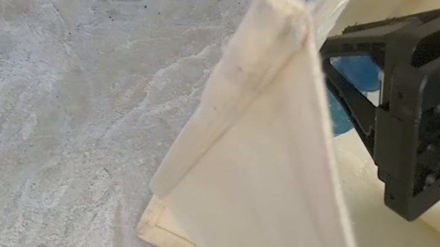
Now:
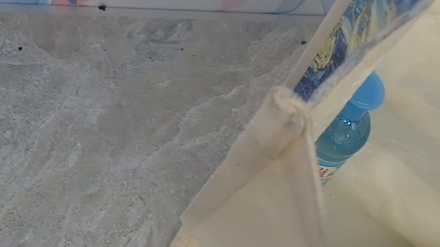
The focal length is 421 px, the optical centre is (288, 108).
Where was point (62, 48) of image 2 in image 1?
[8, 9]
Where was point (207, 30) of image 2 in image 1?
out of view
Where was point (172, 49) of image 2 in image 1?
[135, 7]
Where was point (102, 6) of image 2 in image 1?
out of view
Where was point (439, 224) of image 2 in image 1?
hidden
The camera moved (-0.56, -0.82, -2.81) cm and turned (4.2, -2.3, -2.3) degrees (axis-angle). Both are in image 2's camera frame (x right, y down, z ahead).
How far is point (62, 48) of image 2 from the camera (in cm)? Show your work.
In image 1: (8, 9)
Lens distortion: small, but non-square pixels can throw off triangulation
Depth by eye ≈ 40.6 cm
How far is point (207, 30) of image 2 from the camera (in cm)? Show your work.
In image 1: out of view, so can't triangulate
Depth by eye ≈ 46.6 cm
